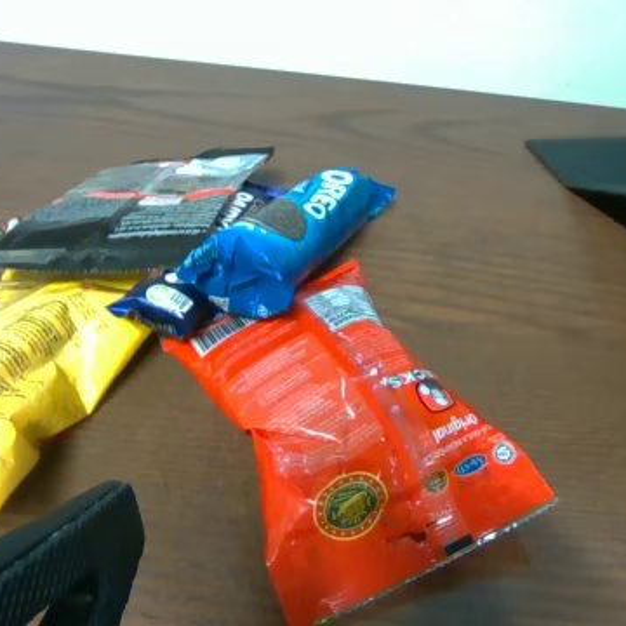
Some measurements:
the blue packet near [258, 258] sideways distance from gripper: Left by 61 millimetres
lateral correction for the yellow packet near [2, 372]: Left
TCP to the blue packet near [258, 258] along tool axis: 166 millimetres
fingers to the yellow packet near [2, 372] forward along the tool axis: 114 millimetres
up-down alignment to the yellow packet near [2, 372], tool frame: Down by 44 millimetres
